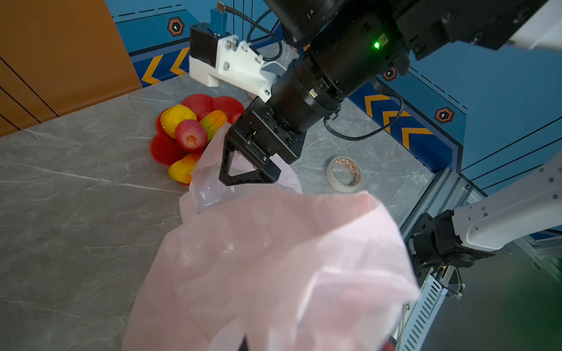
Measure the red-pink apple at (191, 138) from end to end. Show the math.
Physical size ≈ 6.0 cm
Edge pixels: (191, 120), (191, 151)
Apparent size = 151 - 120 = 31 px
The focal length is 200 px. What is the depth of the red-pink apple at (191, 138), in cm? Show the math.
Distance = focal length × physical size / apparent size = 200 × 6.0 / 31 = 38.7 cm
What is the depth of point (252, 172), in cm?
22.4
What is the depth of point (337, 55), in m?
0.156
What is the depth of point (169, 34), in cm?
53.0
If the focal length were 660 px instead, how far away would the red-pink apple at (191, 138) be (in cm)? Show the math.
Distance = focal length × physical size / apparent size = 660 × 6.0 / 31 = 127.7 cm
